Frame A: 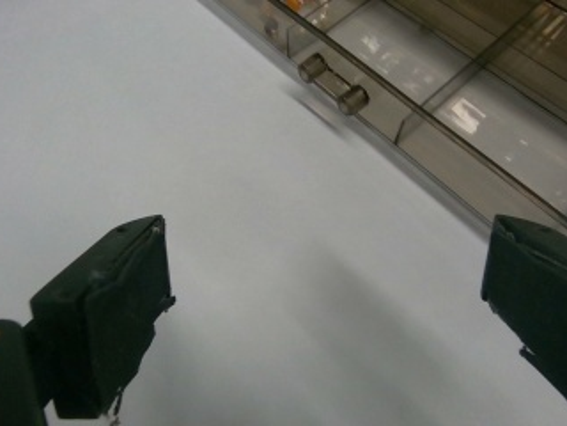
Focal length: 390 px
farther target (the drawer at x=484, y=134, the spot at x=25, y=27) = spot at x=25, y=27
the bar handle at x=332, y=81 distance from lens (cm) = 17.2
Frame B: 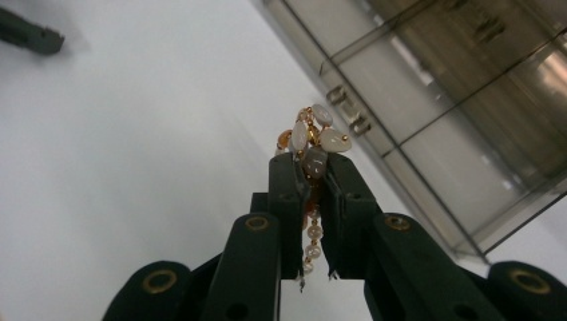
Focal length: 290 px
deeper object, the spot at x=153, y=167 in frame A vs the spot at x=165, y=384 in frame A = spot at x=153, y=167 in frame A
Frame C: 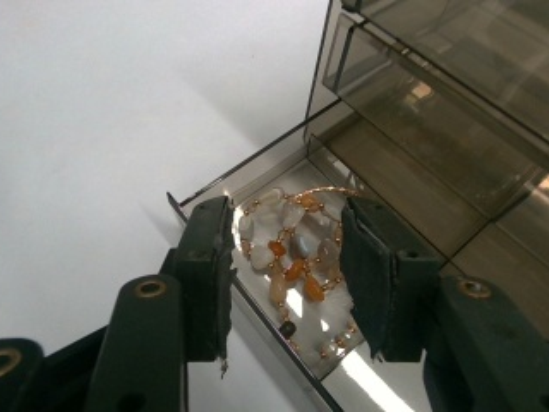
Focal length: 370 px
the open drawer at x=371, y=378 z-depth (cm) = 13.4
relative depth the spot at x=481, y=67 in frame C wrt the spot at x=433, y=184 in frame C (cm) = -6.7
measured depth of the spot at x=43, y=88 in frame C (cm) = 19.1
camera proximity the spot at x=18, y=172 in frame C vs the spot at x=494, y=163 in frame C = spot at x=494, y=163 in frame C
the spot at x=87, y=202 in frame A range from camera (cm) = 16.9
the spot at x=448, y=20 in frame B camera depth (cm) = 21.5
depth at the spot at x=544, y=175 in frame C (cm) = 10.2
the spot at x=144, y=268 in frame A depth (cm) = 8.0
